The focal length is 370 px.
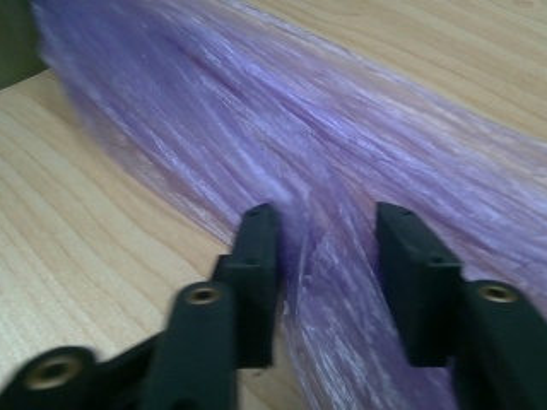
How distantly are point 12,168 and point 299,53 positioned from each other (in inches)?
4.77

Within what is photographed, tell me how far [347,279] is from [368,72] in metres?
0.104

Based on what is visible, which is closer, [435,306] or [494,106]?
[435,306]

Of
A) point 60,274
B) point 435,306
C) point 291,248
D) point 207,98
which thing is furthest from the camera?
point 207,98

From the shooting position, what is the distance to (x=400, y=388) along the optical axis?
0.075 meters

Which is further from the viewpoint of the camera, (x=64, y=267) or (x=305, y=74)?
(x=305, y=74)

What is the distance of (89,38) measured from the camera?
152 millimetres

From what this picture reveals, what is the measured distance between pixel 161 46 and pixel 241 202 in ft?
0.294

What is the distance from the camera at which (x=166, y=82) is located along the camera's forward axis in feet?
0.463

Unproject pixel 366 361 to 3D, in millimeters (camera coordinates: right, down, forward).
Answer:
(20, 34, 78)

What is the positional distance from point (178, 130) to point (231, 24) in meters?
0.076

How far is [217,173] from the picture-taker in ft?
0.370

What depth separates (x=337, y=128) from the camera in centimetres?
12.8

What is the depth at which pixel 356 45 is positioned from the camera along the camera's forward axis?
16.8cm

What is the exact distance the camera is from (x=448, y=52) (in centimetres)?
16.3

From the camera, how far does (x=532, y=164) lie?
12.7cm

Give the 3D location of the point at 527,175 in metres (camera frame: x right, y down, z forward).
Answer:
(0.089, -0.010, 0.125)
